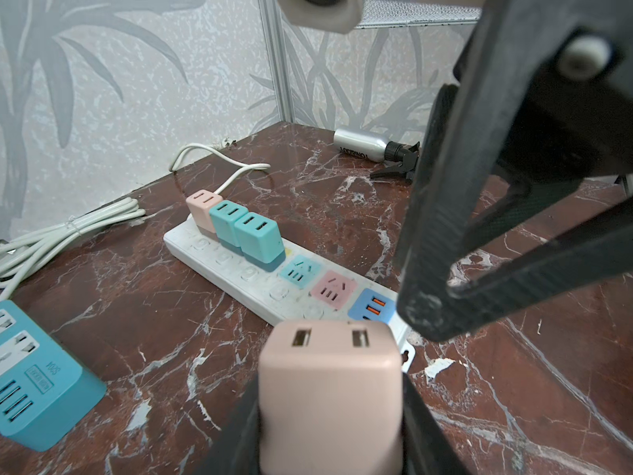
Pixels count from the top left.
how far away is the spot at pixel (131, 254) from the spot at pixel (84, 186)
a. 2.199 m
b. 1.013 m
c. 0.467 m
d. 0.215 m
d

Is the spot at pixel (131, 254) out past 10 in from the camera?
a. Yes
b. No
a

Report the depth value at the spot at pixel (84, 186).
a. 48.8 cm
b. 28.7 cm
a

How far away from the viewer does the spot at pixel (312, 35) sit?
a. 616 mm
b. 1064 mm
a

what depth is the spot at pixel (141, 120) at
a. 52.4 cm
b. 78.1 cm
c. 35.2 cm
a

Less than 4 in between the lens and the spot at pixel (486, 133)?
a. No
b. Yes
b

